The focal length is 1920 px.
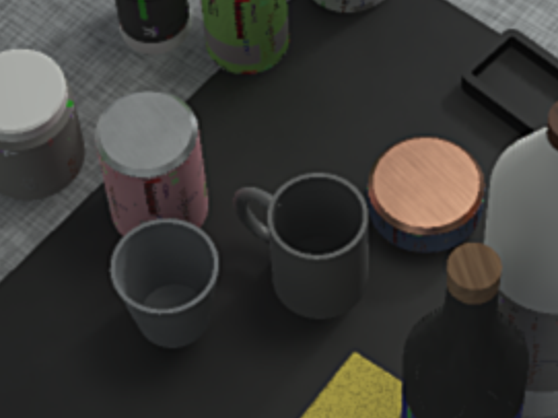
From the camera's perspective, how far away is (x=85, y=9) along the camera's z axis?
5.125ft

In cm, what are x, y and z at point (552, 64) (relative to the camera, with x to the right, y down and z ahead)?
(20.9, -11.1, 149.0)

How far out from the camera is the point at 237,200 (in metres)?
1.39

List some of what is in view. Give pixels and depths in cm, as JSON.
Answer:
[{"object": "can", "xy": [425, 194], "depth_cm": 141.5}, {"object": "tray", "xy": [524, 81], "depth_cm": 150.1}]

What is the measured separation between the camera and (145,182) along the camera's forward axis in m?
1.35

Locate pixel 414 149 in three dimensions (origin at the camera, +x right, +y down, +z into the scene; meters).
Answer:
(0.101, -0.044, 1.435)

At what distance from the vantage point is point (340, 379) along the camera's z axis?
1347 mm

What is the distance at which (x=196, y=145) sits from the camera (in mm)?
1365

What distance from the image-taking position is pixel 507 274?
3.975 feet

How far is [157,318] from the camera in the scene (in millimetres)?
1337

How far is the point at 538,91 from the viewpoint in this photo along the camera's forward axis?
1.50m
